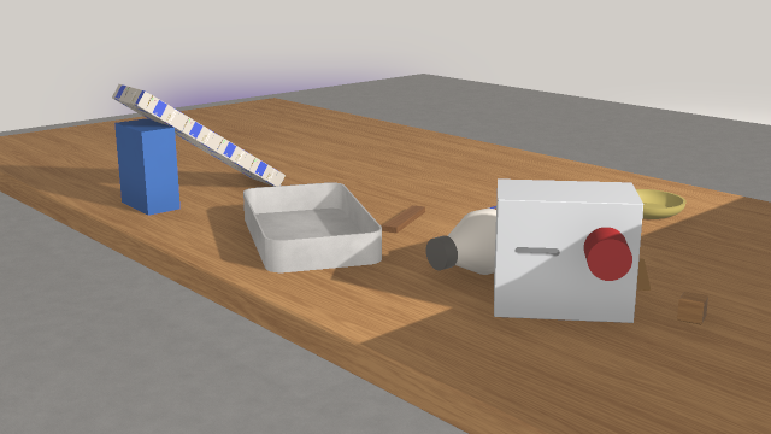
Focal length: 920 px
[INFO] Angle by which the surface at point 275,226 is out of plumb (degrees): 90
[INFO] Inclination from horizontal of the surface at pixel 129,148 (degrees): 90
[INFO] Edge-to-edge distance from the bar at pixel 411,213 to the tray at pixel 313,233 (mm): 23
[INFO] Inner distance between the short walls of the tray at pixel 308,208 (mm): 194
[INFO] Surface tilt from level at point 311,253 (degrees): 90
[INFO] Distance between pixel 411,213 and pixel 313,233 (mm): 120
